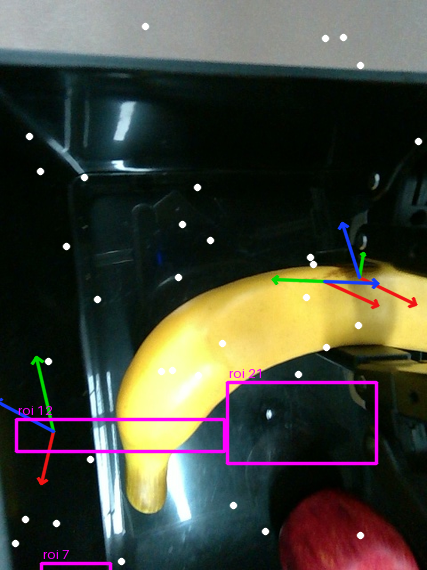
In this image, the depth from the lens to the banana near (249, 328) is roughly 0.12 m.
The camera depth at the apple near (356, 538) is 0.18 m.
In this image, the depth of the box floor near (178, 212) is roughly 0.19 m.
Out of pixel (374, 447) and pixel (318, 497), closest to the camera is pixel (374, 447).
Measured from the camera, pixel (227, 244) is 0.20 m away.
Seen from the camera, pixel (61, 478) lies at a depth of 0.15 m.
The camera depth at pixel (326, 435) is 0.23 m.
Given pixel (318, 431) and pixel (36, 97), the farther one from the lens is pixel (318, 431).
